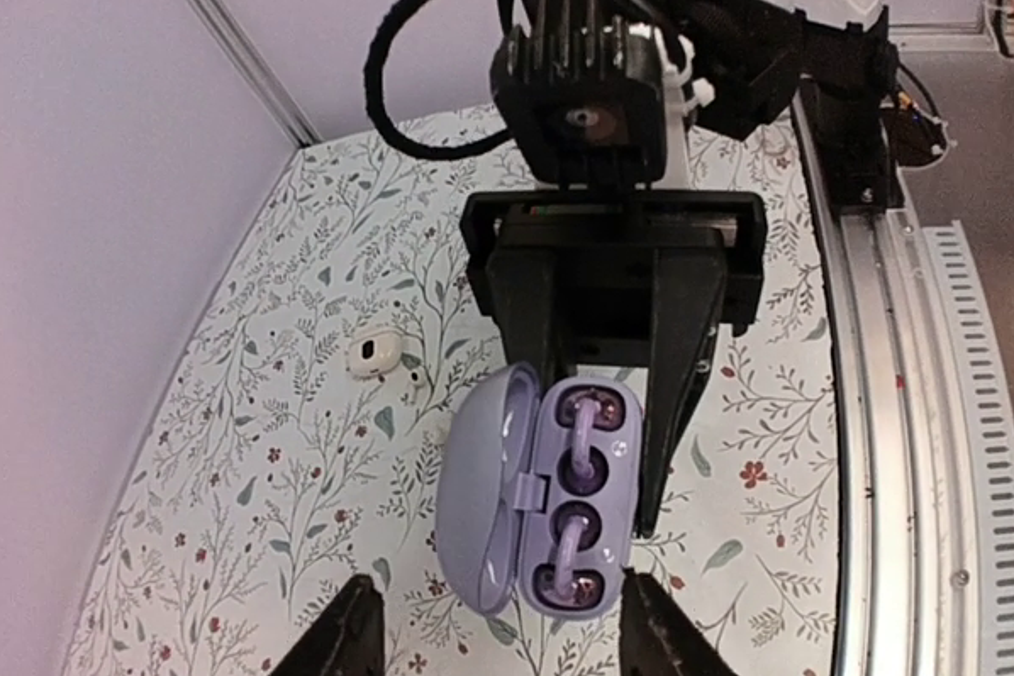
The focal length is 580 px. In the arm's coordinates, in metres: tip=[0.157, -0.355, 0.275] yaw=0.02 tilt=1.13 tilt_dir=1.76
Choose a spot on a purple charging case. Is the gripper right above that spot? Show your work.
Purple charging case: pixel (502, 485)
Spot straight below the gripper: (561, 621)
Offset right in the image ≈ -0.009 m
Offset up in the image ≈ 0.031 m
Image right, in the arm's axes = (cos(yaw), sin(yaw)) = (cos(0.02), sin(0.02)) = (1.000, 0.020)
Image up, in the arm's axes = (-sin(yaw), cos(yaw)) = (-0.020, 1.000)
Move = offset right × image right + offset up × image up = -0.009 × (1.000, 0.020) + 0.031 × (-0.020, 1.000) = (-0.010, 0.031) m
New position = tip + move = (0.157, -0.355) + (-0.010, 0.031) = (0.147, -0.324) m
Distance to move = √((-0.010)² + 0.031²) = 0.033 m
Lined up (within 0.02 m)? 0.033 ≥ 0.02, so no
